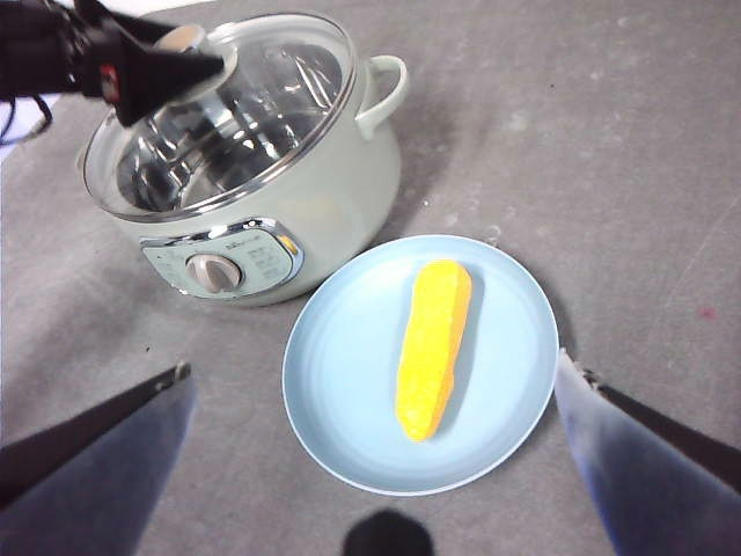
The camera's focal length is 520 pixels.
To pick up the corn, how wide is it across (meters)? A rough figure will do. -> 0.04 meters
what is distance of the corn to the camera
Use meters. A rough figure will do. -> 0.35 meters
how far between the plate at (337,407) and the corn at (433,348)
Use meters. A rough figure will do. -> 0.09 meters
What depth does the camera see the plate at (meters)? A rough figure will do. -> 0.38 meters
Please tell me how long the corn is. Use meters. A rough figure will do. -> 0.13 meters
